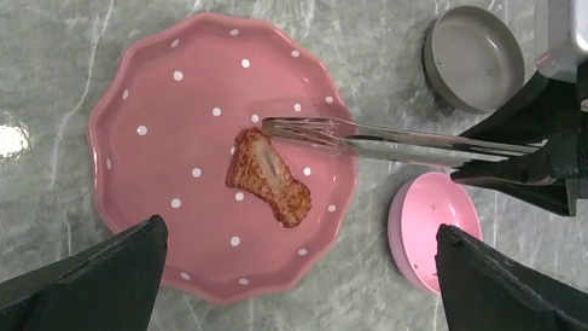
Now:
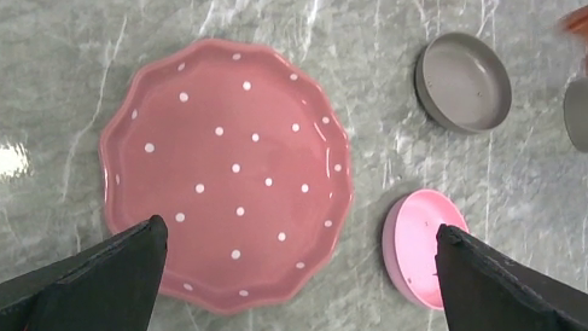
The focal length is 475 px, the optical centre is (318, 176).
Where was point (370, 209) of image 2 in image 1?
[375, 192]
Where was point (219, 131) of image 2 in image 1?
[216, 111]
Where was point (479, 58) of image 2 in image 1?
[491, 33]
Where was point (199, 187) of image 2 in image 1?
[196, 172]
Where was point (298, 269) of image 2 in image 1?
[301, 256]
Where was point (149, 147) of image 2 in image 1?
[141, 130]
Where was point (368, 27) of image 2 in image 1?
[374, 0]
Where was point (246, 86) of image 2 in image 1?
[245, 64]
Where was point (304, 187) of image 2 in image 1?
[307, 171]
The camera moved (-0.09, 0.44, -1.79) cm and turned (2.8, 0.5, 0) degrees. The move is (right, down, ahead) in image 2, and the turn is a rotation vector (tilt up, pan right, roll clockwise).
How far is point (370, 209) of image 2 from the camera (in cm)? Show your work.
In image 1: (375, 192)
Lens distortion: small
Without the rotation = (375, 192) rotated by (-2.8, -0.5, 0) degrees = (371, 215)
Parallax in y = 215 - 209 = 6 px, too small to triangulate
Depth by eye: about 43.8 cm
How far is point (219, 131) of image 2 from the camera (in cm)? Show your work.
In image 1: (216, 111)
Lens distortion: small
Without the rotation = (216, 111) rotated by (-2.8, -0.5, 0) degrees = (212, 134)
Parallax in x = 212 - 219 = -7 px, too small to triangulate
Depth by eye: about 34.9 cm
